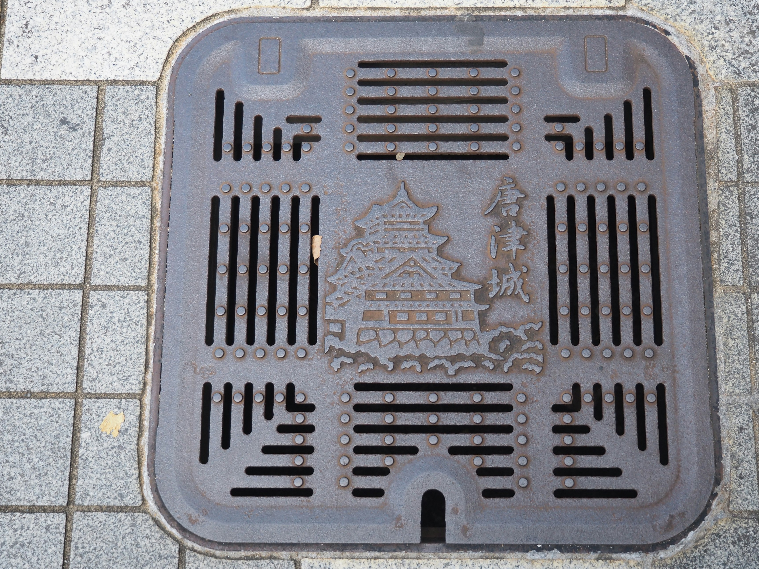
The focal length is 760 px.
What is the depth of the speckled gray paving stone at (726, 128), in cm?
72.4
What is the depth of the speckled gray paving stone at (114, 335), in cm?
70.9
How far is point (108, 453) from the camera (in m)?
0.693
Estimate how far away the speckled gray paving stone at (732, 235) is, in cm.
71.1
